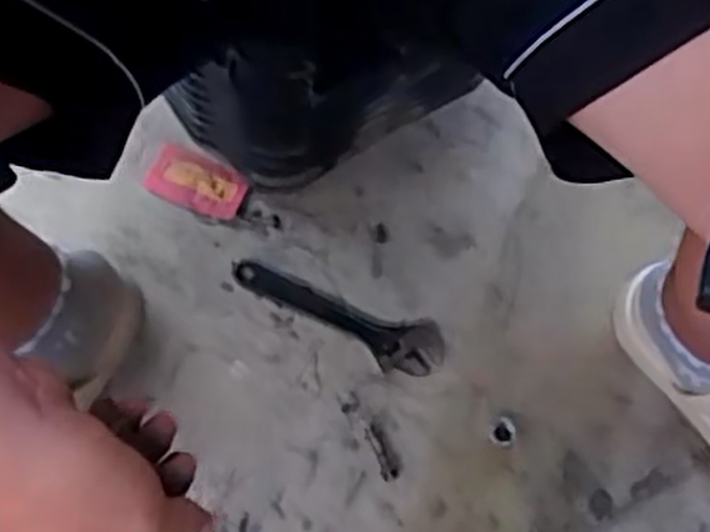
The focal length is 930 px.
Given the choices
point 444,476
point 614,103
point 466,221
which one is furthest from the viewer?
point 466,221

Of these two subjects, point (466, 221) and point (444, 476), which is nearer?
point (444, 476)

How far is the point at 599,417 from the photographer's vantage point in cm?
79.5

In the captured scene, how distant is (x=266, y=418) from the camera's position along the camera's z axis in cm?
79.8

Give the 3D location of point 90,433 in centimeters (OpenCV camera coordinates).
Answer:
(-10.1, 6.4, 35.7)

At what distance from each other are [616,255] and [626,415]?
14.4 cm

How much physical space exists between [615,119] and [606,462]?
430 millimetres

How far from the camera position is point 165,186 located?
2.803 feet

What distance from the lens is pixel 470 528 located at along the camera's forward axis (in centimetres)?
76.9

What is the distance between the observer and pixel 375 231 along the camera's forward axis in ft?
2.789

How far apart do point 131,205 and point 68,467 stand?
20.70 inches

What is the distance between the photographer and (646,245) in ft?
2.695

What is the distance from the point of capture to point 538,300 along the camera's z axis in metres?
0.824

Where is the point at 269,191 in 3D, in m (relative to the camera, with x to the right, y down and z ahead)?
(-0.078, -0.068, 0.853)

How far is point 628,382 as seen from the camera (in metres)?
0.804

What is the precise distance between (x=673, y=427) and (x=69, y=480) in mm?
592

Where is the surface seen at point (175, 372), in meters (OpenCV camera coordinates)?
(-0.155, 0.092, 0.805)

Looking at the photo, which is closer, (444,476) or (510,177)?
(444,476)

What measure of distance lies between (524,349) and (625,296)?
9.9 cm

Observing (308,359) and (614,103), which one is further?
(308,359)

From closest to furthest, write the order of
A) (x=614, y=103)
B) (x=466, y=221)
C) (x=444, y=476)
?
(x=614, y=103) → (x=444, y=476) → (x=466, y=221)

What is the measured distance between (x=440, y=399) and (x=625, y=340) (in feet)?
0.564

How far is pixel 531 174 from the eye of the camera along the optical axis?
0.864 m
